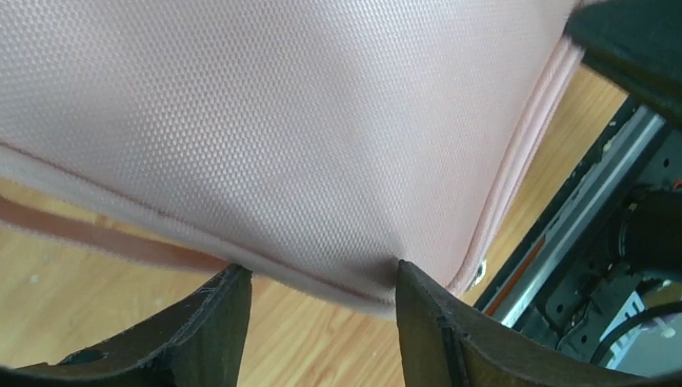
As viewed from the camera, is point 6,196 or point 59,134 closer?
point 59,134

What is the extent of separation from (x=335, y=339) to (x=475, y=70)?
0.550 ft

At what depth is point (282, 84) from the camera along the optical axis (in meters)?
0.126

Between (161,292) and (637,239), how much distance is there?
313mm

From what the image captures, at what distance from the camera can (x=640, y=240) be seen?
319 mm

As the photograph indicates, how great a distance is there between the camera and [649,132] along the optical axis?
350 mm

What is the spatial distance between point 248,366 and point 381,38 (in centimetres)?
18.2

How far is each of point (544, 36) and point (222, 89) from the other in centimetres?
12.6

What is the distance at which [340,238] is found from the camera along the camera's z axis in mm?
139

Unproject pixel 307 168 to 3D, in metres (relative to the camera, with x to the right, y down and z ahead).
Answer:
(-0.010, -0.007, 0.132)

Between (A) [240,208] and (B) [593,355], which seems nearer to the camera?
(A) [240,208]

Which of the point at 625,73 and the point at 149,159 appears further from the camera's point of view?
the point at 625,73

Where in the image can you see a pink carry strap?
(31, 213)

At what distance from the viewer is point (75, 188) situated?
0.103 m

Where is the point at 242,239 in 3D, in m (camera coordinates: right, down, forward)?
(-0.027, 0.013, 0.125)

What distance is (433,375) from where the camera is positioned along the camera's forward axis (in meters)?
0.097

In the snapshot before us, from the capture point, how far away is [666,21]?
169mm

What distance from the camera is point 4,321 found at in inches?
7.45
